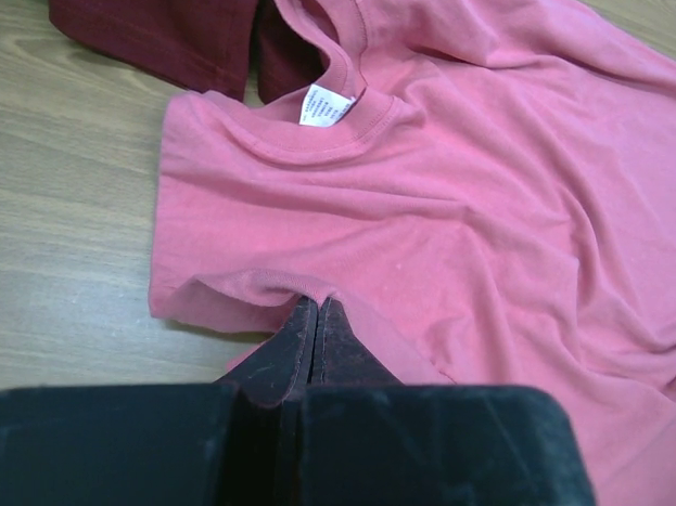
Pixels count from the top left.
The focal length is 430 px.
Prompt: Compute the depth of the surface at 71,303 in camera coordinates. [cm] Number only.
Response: 22.0

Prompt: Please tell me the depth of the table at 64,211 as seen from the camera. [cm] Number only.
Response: 23.0

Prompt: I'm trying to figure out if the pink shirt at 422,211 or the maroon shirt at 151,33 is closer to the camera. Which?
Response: maroon shirt

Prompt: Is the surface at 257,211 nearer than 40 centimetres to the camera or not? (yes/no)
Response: Yes

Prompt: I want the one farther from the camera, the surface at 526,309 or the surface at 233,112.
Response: surface at 526,309

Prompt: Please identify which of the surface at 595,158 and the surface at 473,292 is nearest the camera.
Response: surface at 473,292

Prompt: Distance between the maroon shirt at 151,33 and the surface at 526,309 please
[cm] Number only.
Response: 29.8

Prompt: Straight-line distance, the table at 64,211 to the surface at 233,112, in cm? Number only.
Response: 11.0

